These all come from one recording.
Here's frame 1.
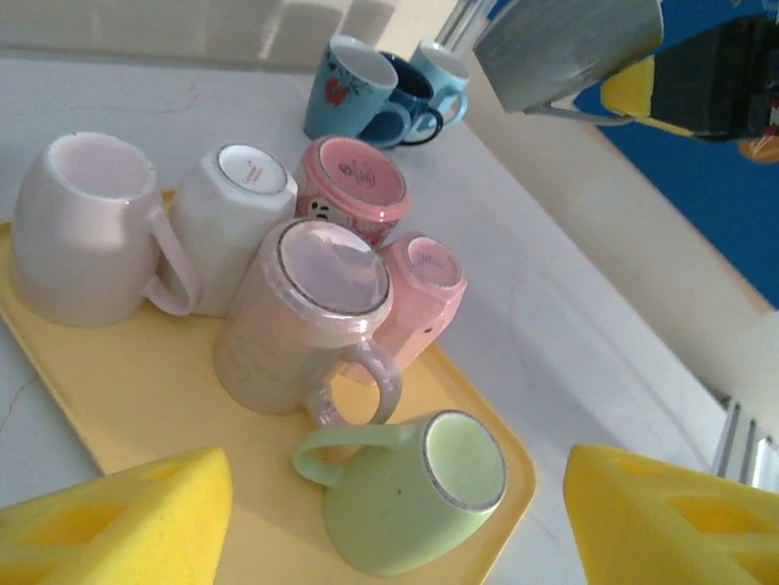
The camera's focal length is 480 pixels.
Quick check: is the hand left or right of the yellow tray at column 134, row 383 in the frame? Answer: Right
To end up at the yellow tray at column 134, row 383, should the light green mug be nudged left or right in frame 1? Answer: Left
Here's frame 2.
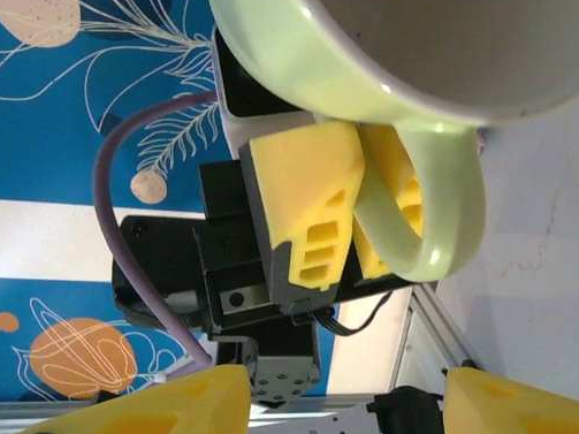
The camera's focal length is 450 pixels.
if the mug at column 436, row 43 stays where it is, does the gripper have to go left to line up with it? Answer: No
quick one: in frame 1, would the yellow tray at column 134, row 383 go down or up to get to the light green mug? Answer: Down
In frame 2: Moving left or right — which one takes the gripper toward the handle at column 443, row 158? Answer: Right
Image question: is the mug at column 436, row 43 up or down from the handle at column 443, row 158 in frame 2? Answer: Up
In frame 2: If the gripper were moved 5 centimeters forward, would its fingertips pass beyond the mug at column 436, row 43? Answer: No
